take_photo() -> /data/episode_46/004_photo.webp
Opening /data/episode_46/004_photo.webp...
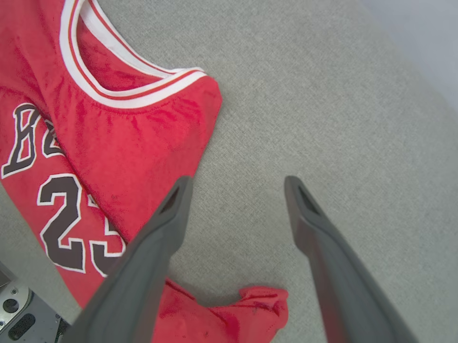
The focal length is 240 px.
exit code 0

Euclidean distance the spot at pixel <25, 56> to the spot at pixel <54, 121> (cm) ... 6.8
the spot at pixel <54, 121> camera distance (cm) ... 20.5
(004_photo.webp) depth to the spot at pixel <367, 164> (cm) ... 25.9
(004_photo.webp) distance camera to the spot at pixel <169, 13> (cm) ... 23.5
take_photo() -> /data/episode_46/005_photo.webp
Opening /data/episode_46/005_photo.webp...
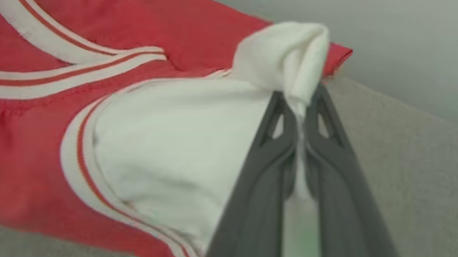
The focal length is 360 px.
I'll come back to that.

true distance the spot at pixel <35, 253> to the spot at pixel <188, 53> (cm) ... 14.0
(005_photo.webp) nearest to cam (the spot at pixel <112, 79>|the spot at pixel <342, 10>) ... spot at pixel <112, 79>
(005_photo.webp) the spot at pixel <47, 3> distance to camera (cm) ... 27.1
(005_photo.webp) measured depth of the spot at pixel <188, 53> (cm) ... 25.1
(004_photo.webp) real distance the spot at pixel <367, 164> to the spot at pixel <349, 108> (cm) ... 6.7
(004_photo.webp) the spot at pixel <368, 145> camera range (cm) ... 26.1
